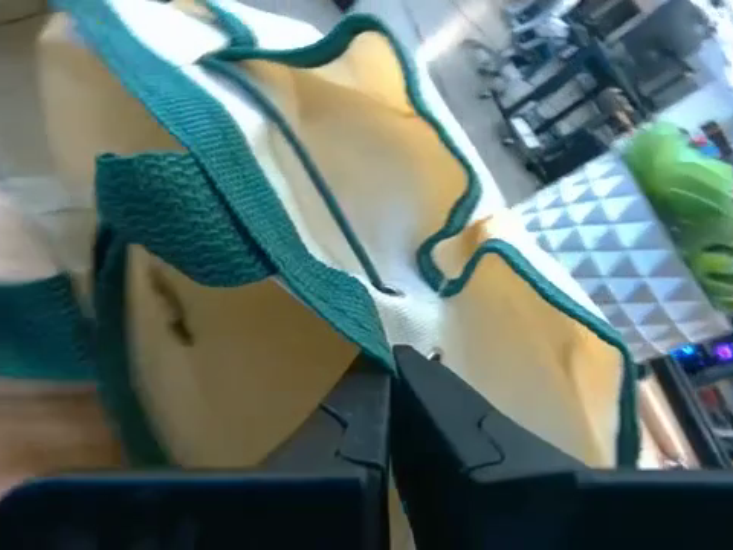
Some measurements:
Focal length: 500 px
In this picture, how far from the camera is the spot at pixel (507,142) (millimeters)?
Around 4277 mm.
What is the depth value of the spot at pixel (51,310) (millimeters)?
Around 130 mm.
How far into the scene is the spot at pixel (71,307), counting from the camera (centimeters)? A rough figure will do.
Around 13 cm.
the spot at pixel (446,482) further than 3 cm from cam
Yes.
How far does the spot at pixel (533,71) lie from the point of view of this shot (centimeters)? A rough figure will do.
Around 448 cm.
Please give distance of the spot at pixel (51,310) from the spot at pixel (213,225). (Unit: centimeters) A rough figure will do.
Around 7 cm.
